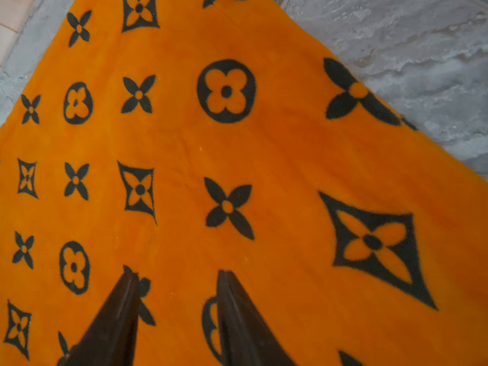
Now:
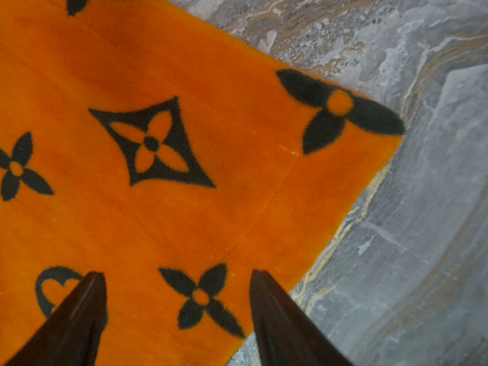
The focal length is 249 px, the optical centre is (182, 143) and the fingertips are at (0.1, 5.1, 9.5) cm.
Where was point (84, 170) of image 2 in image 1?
[291, 234]
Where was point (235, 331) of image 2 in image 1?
out of view
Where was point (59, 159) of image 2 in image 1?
[270, 216]
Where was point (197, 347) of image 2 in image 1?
out of view
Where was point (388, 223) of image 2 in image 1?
out of view
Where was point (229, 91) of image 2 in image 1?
[481, 233]
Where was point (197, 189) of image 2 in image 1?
[416, 303]
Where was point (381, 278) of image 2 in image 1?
out of view
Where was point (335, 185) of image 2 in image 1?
out of view
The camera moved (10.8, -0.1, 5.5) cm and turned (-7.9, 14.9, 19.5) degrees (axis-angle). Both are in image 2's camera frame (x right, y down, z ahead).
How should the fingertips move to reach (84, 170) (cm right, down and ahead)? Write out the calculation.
In image 1: (291, 234)
Lens distortion: small
With the camera's turn undone = (291, 234) rotated by (7.9, -14.9, -19.5) degrees = (235, 165)
Shift in x = 235 - 84 = 151 px
Pixels from centre = 235 - 182 = 53 px
Depth = (focal length × move right - pixels from centre × move ahead) / shift = (249 × 10.8 - 53 × 5.5) / 151 = (2689.2 - 291.5) / 151 = 2397.7 / 151 = 15.9 cm
Right of the camera = (x - centre x) × depth / focal length = (84 - 182) × 15.9 / 249 = -6.3 cm
Down from the camera = (y - centre y) × depth / focal length = (170 - 143) × 15.9 / 249 = 1.7 cm
From the fingertips = (right, down, depth) - fingertips = (-6.3, 1.7, 15.9) - (0.1, 5.1, 9.5) = (-6.4, -3.4, 6.4) cm
If I closed now, would that point be between the fingertips? no
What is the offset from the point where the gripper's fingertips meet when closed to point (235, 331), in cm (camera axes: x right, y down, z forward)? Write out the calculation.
In image 1: out of view, so can't triangulate
Depth by eye ≈ 15.6 cm
Right of the camera ≈ 3.3 cm
Down from the camera ≈ 11.0 cm
From the fingertips = (right, down, depth) - fingertips = (3.3, 11.0, 15.6) - (0.1, 5.1, 9.5) = (3.2, 5.9, 6.1) cm
If I closed now, would that point be between the fingertips? no
